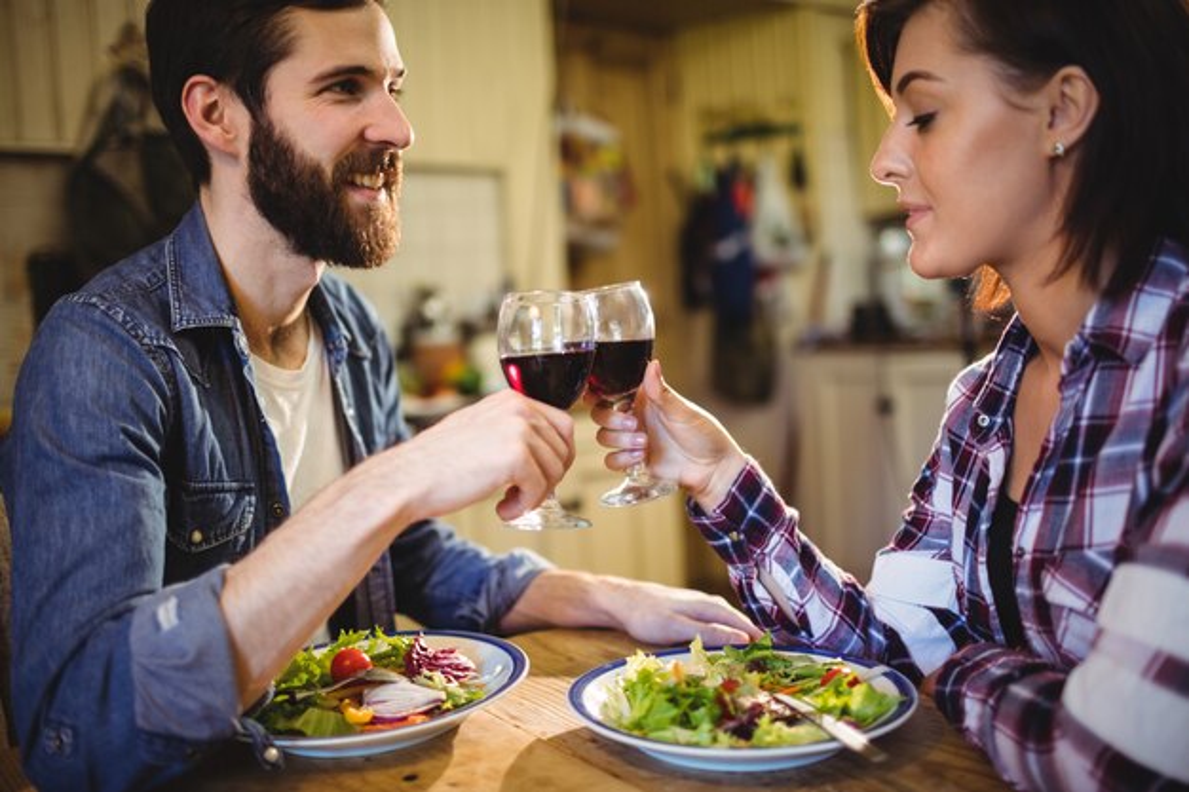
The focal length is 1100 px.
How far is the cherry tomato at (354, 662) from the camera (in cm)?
119.4
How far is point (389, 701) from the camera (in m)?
1.160
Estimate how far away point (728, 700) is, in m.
1.054
